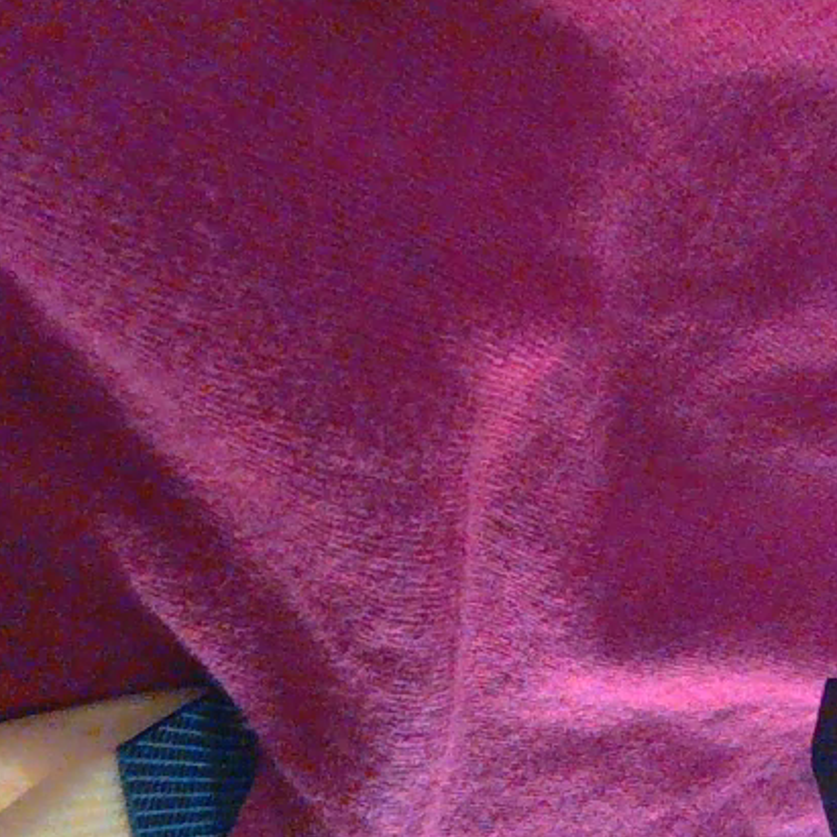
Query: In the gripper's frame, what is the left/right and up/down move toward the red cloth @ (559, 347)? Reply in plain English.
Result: 0.4 cm right and 4.0 cm up to line up with the red cloth.
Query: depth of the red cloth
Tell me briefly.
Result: About 7.9 cm.
